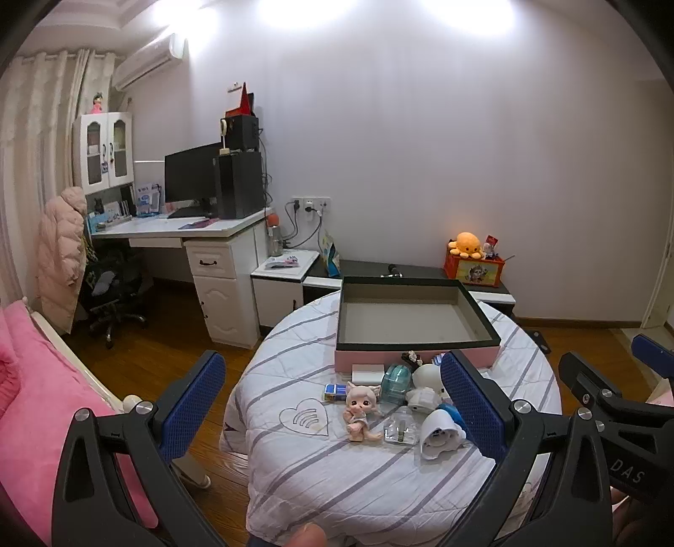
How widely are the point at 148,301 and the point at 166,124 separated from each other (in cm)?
150.5

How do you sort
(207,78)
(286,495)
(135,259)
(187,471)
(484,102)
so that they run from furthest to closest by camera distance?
(135,259) > (207,78) > (484,102) > (187,471) > (286,495)

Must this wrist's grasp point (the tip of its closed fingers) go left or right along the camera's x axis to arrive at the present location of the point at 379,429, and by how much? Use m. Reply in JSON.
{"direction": "right", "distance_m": 0.064}

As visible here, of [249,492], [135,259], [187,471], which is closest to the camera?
[249,492]

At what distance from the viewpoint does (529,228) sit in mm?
1286

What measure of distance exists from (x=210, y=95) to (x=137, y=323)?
5.807 feet

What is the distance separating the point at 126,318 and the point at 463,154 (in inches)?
103.91

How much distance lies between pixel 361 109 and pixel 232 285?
1.202 m

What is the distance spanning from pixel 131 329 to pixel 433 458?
6.749 feet

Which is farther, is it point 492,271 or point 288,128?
point 288,128

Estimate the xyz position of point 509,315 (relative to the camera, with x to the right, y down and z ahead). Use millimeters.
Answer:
(986, 214, 1179)

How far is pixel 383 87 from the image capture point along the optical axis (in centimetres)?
116.1

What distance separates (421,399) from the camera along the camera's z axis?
29.2cm

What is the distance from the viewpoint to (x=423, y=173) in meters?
1.330

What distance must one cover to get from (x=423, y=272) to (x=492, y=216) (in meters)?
0.571

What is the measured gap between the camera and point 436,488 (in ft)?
0.664

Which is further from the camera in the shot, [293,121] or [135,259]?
[135,259]

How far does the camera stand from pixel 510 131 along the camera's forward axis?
3.545 feet

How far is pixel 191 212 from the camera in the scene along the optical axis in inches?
59.29

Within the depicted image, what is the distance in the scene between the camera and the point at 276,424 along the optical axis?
29.9 centimetres

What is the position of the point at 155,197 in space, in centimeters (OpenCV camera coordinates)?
(-145.3, -66.4, 172.3)

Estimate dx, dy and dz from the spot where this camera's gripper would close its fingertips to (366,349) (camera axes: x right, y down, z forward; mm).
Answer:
(54, 73, 245)

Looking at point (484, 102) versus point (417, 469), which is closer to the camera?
point (417, 469)

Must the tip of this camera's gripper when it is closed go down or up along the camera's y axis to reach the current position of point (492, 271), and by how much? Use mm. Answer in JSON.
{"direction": "up", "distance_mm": 68}

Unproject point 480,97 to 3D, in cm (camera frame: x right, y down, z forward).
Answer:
(86.9, -104.4, 104.6)

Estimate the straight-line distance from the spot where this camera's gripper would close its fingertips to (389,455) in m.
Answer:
0.231

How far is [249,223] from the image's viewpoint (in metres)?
1.317
